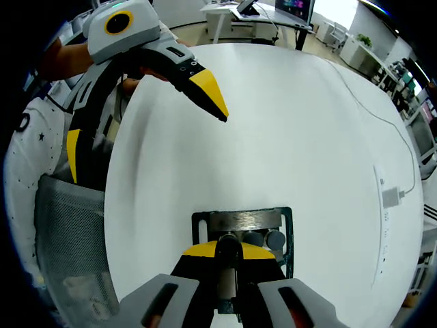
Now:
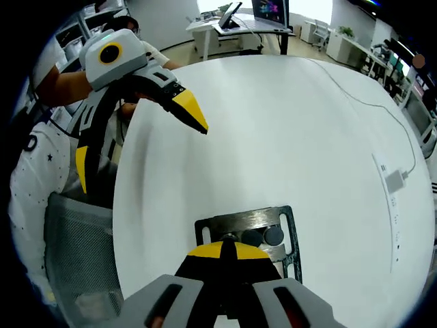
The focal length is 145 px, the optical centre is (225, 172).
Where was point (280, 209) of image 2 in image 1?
[281, 210]
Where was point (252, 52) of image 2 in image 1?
[266, 42]
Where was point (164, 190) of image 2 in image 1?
[161, 177]
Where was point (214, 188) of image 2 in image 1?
[215, 181]
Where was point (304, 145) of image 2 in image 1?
[311, 147]
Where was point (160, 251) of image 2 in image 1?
[153, 241]
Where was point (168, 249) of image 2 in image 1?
[162, 239]
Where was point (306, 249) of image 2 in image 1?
[300, 252]
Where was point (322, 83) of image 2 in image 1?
[335, 87]
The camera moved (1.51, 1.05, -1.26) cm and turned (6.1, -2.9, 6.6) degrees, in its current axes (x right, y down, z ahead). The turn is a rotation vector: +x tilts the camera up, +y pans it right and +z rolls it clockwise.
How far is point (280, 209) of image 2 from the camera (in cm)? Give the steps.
Match in image 1: (281, 210)
Lens distortion: too large to triangulate
Depth by eye ≈ 18.7 cm
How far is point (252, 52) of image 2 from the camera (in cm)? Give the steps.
Match in image 1: (266, 42)
Lens distortion: too large to triangulate
Depth by eye ≈ 118.8 cm
